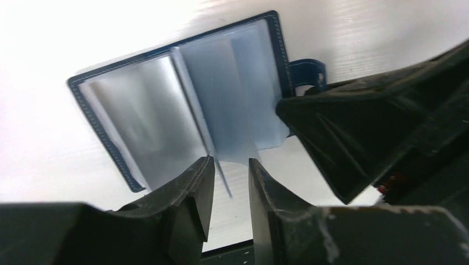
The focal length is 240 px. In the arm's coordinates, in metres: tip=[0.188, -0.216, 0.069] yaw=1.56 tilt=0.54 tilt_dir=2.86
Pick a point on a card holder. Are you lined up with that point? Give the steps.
Card holder: at (178, 103)
Spot straight below the gripper: (222, 129)
Error right in the image ≈ -0.034 m
Error up in the image ≈ 0.025 m
Image right, in the arm's axes = (cos(yaw), sin(yaw)) = (cos(1.56), sin(1.56)) = (0.011, 1.000)
Image up, in the arm's axes = (-sin(yaw), cos(yaw)) = (-1.000, 0.011)
Move = error right × image right + error up × image up = -0.034 × (0.011, 1.000) + 0.025 × (-1.000, 0.011) = (-0.025, -0.034) m
New position = tip + move = (0.188, -0.216) + (-0.025, -0.034) = (0.163, -0.250) m
Distance to move = √((-0.025)² + (-0.034)²) = 0.042 m
Lined up (within 0.02 m)? 0.042 ≥ 0.02, so no
